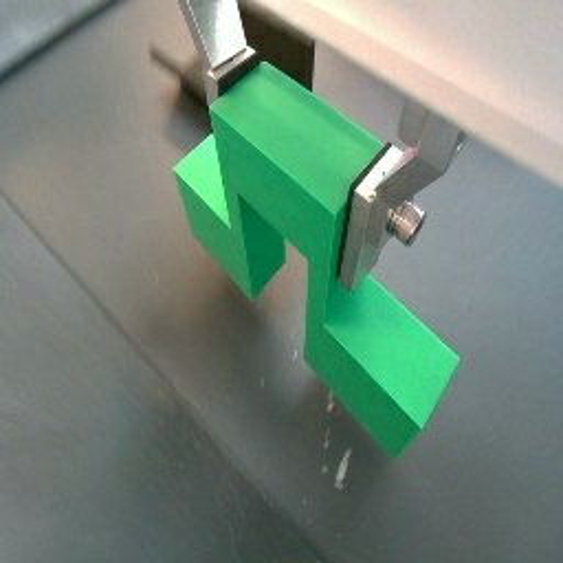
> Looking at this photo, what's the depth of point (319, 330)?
approx. 162 mm
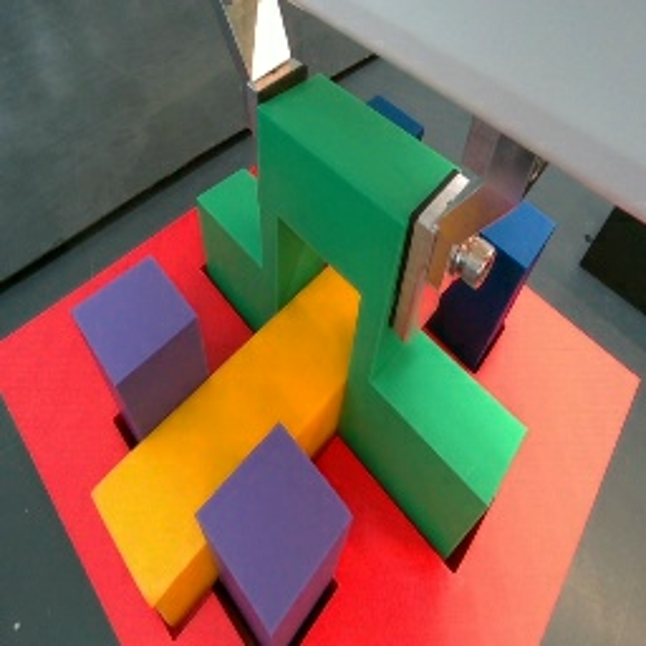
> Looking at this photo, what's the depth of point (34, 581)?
approx. 186 mm
